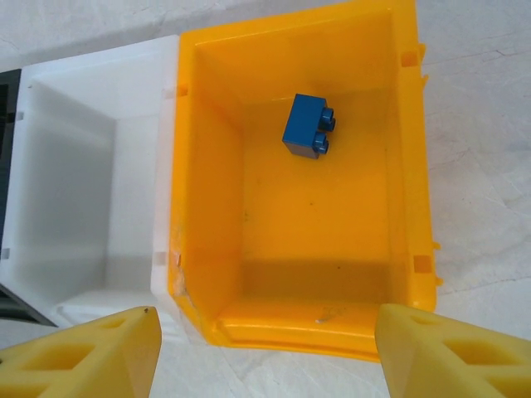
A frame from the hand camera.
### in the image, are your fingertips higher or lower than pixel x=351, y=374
Higher

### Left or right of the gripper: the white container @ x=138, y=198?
left

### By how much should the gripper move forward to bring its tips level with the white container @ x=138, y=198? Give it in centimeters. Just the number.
17

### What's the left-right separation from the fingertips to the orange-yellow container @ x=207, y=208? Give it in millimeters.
left by 33

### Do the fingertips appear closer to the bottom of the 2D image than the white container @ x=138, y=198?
Yes

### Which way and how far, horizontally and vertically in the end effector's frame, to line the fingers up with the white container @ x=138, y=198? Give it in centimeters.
left by 10, down by 4

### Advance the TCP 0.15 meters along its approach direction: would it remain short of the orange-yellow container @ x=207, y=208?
No

